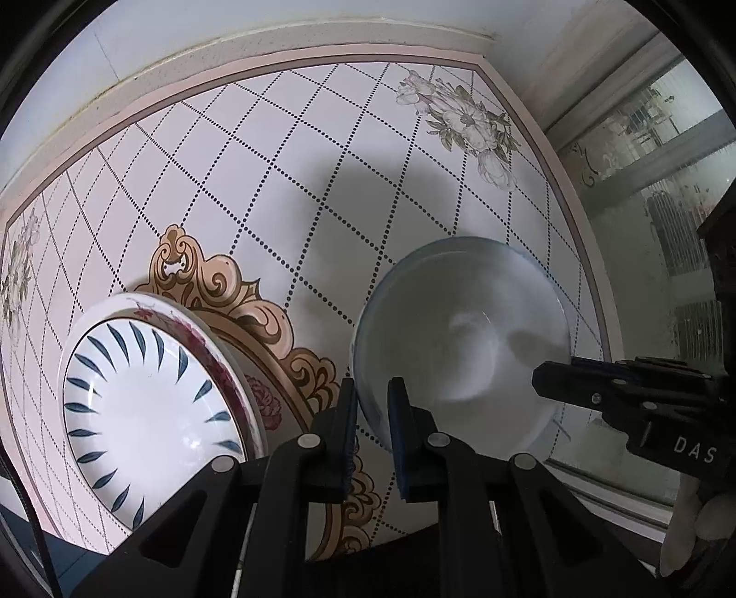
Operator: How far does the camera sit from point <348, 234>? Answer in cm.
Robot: 21.7 centimetres
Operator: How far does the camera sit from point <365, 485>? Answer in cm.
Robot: 19.2 centimetres
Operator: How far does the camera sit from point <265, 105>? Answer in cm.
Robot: 22.2 centimetres
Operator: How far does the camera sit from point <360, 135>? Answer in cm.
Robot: 23.3 centimetres
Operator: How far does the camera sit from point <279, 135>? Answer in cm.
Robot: 22.0 centimetres
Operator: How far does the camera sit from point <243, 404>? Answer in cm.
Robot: 15.1 centimetres
